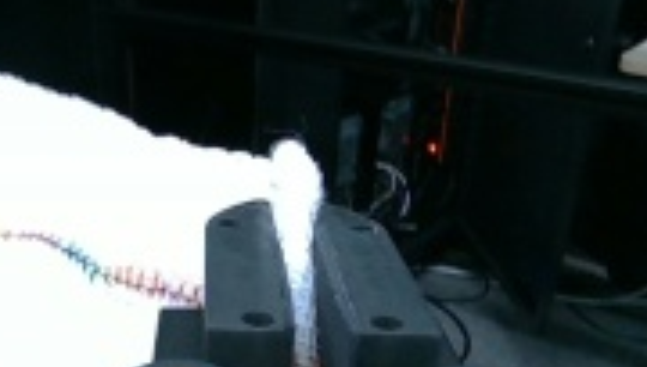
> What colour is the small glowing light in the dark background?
Red
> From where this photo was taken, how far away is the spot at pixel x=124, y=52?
4.7 feet
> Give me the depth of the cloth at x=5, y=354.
0.4 feet
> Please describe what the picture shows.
A dark grey two-jawed gripper holds the edge of a bright white cloth with multicoloured stitching, in front of a dark background with cables and a small red light.
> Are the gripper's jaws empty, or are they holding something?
Holding something
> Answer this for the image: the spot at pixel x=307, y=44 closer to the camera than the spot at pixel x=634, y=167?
yep
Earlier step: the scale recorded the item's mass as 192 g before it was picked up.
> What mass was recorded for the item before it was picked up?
192 g
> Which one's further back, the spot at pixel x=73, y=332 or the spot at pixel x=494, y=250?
the spot at pixel x=494, y=250
